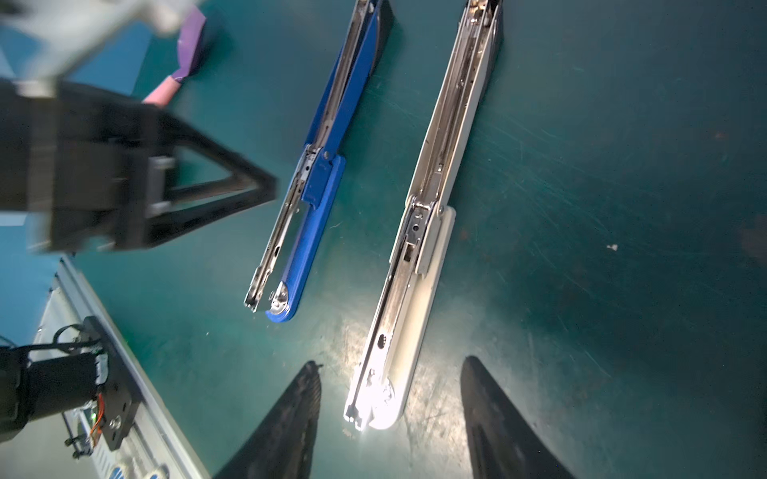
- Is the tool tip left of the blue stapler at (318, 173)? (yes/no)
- no
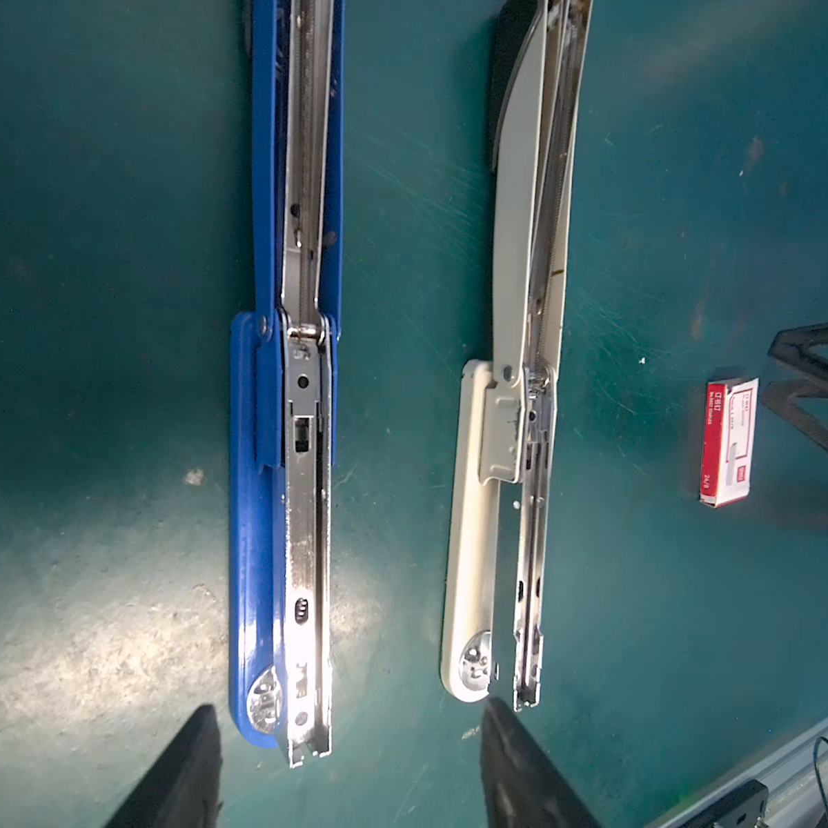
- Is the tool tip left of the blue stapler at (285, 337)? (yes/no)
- no
